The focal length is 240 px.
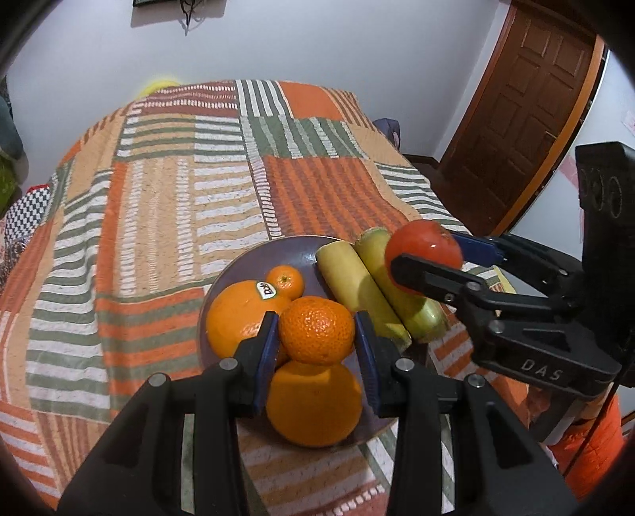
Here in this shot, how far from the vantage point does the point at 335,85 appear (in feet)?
3.650

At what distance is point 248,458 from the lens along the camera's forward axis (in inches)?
4.92

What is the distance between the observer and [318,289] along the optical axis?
22.2 cm

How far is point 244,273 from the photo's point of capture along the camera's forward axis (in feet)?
0.684

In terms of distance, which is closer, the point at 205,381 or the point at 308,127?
the point at 205,381

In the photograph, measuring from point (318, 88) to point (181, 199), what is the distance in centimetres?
45.4

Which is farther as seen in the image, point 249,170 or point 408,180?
point 408,180

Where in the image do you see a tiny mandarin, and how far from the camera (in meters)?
(285,280), 0.198 meters

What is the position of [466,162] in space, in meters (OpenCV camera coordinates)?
(1.258, -0.791, 1.680)

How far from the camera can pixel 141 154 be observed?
0.806 feet

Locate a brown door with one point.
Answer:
[528,103]

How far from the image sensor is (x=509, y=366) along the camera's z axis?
0.062m

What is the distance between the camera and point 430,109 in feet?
4.908

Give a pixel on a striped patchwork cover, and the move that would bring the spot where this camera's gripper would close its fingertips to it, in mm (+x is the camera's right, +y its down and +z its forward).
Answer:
[178,191], offset (-169, -114, 124)

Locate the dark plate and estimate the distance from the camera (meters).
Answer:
(253, 262), 0.218 meters

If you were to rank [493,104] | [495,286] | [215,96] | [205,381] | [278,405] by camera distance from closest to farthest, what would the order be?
[205,381] → [278,405] → [495,286] → [215,96] → [493,104]

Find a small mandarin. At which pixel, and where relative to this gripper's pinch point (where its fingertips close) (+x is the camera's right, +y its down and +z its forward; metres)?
(316, 330), offset (0.000, -0.003, -0.031)

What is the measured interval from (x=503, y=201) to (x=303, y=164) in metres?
1.864

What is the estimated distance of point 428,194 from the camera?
16.76 inches

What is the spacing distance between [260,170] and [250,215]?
8.1cm

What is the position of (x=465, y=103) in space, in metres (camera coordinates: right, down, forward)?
(1.239, -1.287, 1.471)

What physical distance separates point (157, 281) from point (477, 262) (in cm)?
26.9
